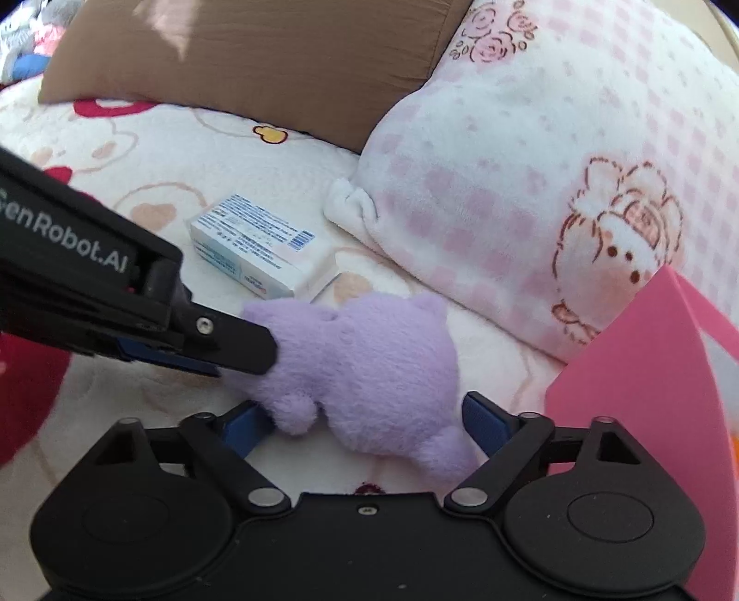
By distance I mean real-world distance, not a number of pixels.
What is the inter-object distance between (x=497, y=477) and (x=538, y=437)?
0.073ft

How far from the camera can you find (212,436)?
0.254ft

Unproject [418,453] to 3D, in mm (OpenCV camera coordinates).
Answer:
(18, 45, 112)

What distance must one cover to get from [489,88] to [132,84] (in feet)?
1.294

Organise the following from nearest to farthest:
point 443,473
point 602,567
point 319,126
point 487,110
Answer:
1. point 602,567
2. point 443,473
3. point 487,110
4. point 319,126

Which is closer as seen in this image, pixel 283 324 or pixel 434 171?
pixel 283 324

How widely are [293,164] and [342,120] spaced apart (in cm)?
6.7

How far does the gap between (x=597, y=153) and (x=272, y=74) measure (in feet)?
0.902

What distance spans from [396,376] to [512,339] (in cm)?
11.4

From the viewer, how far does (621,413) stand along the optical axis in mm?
106

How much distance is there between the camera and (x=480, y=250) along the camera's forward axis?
0.190 metres

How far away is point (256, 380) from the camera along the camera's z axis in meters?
0.112

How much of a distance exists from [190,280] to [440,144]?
6.37 inches

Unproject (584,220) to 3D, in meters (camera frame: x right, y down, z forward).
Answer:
(0.128, -0.059, 0.168)

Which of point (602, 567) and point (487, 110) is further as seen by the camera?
point (487, 110)

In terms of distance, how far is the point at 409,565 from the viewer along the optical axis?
4.3 centimetres

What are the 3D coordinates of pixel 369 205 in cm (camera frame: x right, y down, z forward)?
(0.2, -7.1, 20.3)

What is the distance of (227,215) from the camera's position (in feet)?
0.583

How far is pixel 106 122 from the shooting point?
25.0 cm

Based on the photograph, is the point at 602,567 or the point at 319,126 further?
the point at 319,126

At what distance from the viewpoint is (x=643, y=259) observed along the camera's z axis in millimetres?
164

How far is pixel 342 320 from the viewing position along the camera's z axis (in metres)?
0.121

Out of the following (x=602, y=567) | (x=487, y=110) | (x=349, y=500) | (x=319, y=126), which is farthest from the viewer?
(x=319, y=126)
